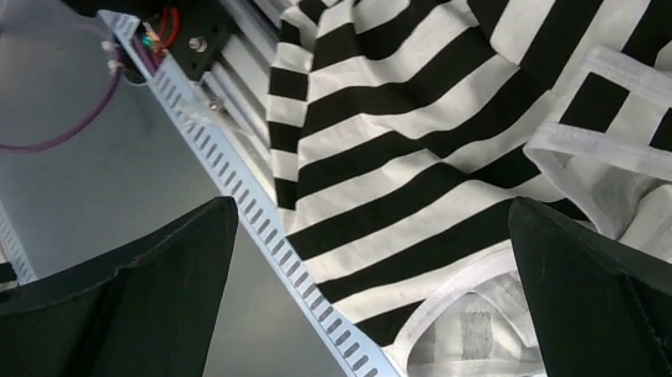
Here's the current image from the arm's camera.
Aligning the TCP with the slotted metal rail @ (337, 339) requires a shift to the left.
